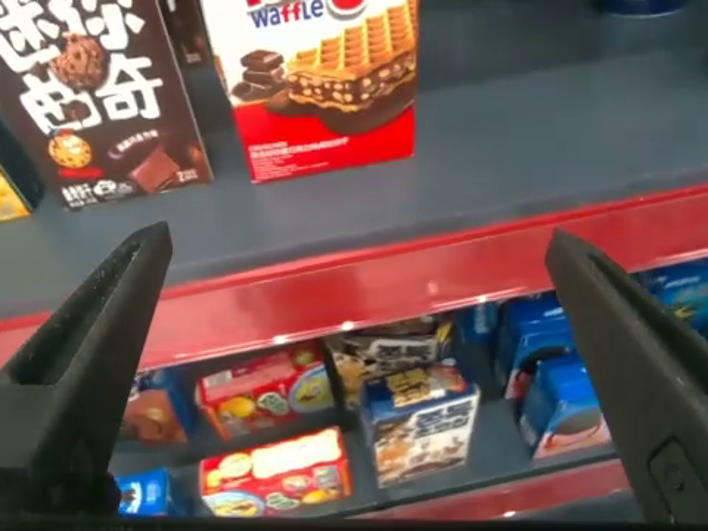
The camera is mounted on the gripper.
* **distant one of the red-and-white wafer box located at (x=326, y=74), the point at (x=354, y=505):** the point at (x=354, y=505)
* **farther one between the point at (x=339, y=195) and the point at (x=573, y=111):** the point at (x=573, y=111)
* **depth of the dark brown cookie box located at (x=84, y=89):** 23.1 cm
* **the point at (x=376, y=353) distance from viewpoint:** 52.1 cm
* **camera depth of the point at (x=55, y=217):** 27.4 cm
